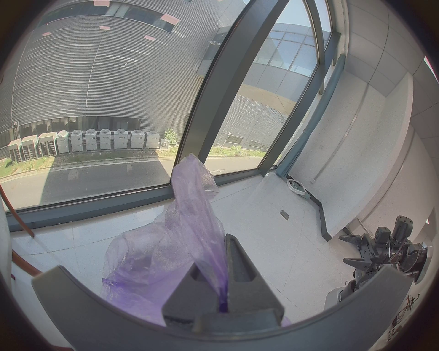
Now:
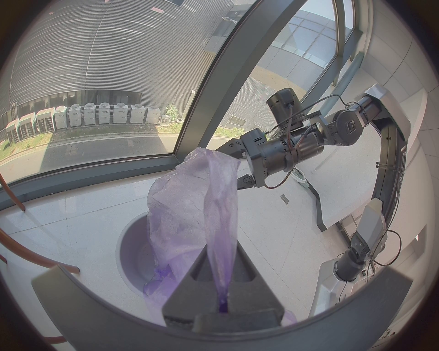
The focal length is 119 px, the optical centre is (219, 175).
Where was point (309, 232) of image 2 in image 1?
[314, 244]
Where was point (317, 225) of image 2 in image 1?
[322, 235]
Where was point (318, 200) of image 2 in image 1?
[321, 209]
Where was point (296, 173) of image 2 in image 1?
[296, 185]
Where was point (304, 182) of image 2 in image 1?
[304, 194]
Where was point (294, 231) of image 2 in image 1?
[296, 246]
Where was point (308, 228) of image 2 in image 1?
[312, 240]
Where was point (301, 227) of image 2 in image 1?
[304, 240]
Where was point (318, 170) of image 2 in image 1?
[317, 179]
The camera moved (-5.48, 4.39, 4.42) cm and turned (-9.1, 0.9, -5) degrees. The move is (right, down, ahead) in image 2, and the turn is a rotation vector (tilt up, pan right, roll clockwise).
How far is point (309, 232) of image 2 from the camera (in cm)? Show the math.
Same point in image 1: (314, 244)
Lens distortion: too large to triangulate
Depth by eye ~ 107.2 cm
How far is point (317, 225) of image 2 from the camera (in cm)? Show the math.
Same point in image 1: (322, 235)
Lens distortion: too large to triangulate
Depth by eye ~ 127.7 cm
